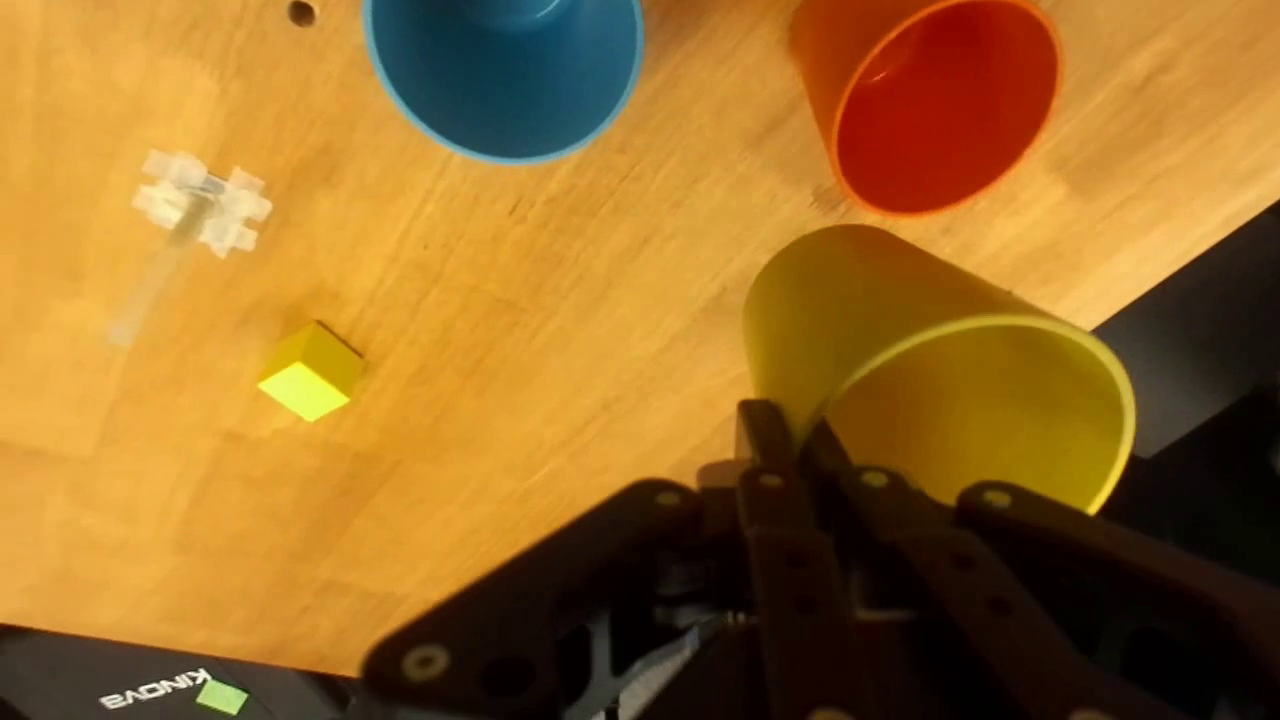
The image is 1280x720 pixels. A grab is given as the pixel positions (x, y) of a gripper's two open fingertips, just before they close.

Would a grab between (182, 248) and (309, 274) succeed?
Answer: No

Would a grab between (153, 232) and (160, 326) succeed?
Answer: Yes

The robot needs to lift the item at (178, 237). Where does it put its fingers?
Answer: [[109, 290], [197, 299]]

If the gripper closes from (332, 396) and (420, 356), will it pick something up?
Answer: No

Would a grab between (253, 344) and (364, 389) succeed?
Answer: Yes

